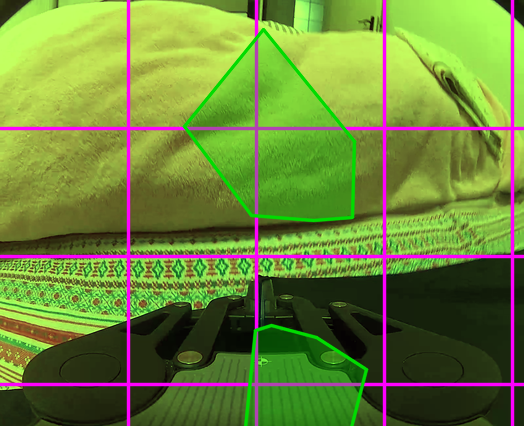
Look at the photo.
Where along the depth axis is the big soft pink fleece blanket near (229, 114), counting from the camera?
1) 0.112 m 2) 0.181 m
2

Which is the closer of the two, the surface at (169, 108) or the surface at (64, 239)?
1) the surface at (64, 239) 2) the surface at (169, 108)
2

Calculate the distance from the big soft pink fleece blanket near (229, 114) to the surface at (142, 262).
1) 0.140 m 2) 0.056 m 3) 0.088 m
1

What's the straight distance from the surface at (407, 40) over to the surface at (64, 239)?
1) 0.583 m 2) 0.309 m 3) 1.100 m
1

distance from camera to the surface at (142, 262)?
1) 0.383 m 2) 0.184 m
2

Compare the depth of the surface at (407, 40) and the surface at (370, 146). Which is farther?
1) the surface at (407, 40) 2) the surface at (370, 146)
1

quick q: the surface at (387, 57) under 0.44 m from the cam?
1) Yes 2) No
1

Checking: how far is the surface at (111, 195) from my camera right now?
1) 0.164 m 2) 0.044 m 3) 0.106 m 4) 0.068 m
1

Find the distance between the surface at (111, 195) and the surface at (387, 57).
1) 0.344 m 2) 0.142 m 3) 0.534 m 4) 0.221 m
1

